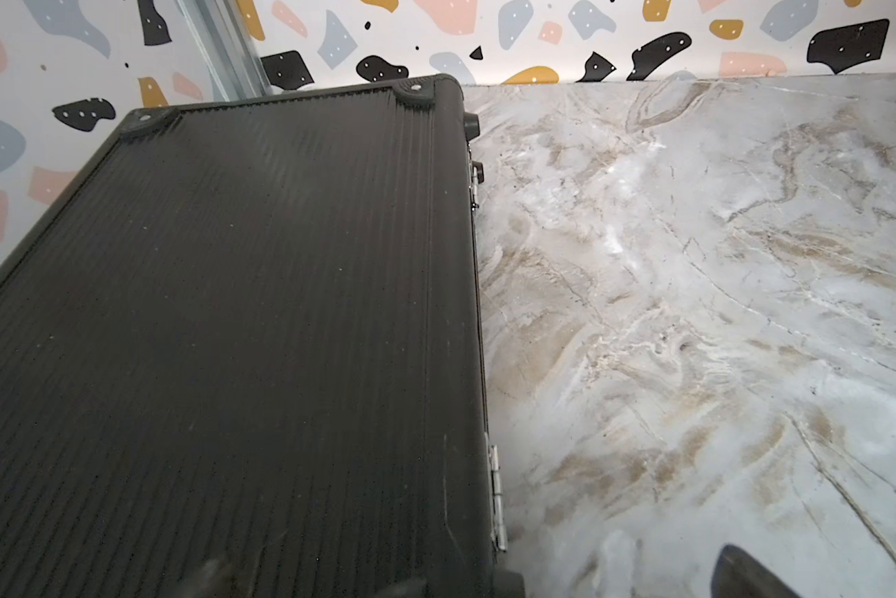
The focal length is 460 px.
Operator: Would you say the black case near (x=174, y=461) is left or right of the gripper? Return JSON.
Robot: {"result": "left"}
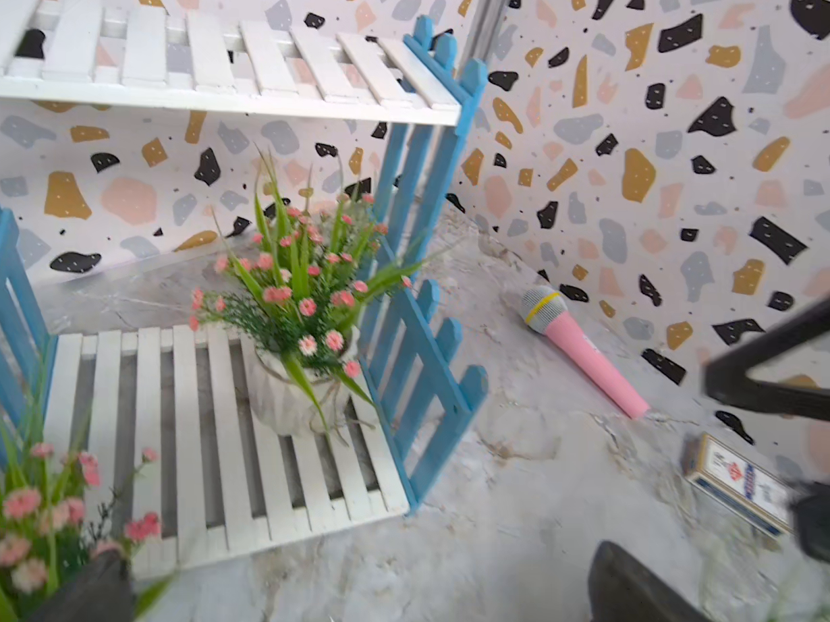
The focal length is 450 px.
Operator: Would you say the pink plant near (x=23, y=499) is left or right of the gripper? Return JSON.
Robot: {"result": "left"}
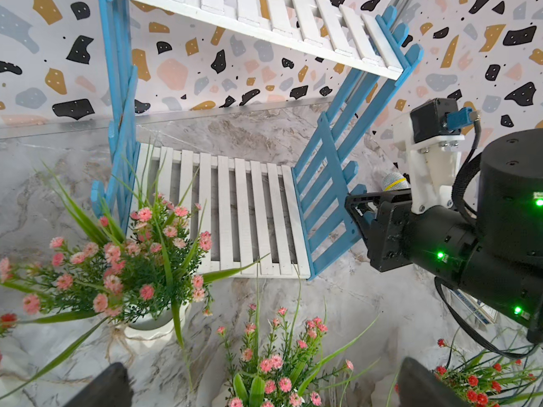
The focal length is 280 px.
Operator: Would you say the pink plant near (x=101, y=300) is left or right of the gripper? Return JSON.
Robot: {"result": "left"}
